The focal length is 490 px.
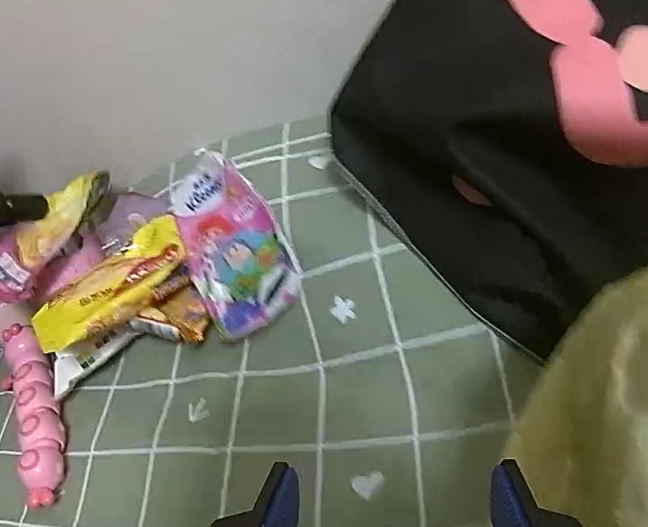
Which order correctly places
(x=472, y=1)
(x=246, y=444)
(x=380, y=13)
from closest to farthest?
(x=472, y=1)
(x=246, y=444)
(x=380, y=13)

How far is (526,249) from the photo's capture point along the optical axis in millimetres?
219

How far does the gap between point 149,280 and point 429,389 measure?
17.9 cm

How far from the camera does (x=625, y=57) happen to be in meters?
0.174

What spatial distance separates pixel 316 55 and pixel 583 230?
0.200 metres

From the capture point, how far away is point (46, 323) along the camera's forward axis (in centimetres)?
26.8

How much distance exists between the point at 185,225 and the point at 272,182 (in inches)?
2.36

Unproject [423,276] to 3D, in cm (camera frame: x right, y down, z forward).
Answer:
(5.0, 0.6, 24.5)

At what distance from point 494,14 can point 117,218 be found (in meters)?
0.309

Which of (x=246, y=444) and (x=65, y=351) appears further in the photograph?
(x=65, y=351)

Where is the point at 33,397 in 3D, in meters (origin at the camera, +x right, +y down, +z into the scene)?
(-0.189, 0.075, 0.270)

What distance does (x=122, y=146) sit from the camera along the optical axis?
366mm

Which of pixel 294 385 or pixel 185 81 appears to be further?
pixel 185 81

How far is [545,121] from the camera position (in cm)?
19.2

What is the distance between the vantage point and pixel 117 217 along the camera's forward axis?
1.237ft

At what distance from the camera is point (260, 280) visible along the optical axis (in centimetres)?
28.4

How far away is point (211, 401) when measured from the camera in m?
0.267

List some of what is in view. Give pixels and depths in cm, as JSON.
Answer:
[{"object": "pink-and-white packet", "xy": [242, 263], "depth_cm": 28.6}, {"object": "yellow trash bag", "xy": [634, 359], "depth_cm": 10.8}, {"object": "pink toy", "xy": [30, 407], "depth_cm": 26.5}]
